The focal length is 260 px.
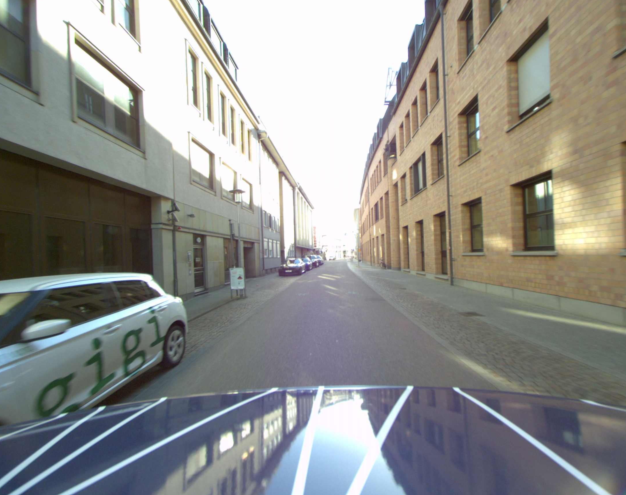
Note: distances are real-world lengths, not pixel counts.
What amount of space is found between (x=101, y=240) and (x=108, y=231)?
38 centimetres

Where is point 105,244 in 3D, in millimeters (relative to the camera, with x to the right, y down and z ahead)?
(-5960, -73, 7787)

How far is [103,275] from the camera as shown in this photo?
25.2ft

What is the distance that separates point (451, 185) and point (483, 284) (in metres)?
4.72

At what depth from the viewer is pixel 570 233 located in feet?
19.0

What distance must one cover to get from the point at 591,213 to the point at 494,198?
3266 mm

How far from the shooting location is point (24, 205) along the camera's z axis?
5.81m

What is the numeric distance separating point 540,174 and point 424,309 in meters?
4.64

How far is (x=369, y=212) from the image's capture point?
111 feet

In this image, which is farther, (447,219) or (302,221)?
(302,221)

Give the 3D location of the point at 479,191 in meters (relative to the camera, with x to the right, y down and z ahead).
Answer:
(6.06, -2.02, 9.35)

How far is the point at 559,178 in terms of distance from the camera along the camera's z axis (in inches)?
237

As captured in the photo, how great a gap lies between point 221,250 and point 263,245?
7465 mm

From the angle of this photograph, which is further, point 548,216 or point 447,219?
point 447,219

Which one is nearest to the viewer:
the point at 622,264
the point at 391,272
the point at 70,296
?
the point at 70,296

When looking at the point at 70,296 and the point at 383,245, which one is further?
the point at 383,245

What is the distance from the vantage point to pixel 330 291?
11863 mm

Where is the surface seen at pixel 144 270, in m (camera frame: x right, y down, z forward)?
(-5.86, 0.82, 9.35)

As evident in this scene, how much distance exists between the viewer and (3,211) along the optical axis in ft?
17.8

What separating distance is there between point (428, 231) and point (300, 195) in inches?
1175

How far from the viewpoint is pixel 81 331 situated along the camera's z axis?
9.99 feet

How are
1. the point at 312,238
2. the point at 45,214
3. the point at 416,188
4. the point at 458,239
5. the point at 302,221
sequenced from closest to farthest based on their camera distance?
the point at 45,214 < the point at 458,239 < the point at 416,188 < the point at 302,221 < the point at 312,238

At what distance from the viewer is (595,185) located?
205 inches
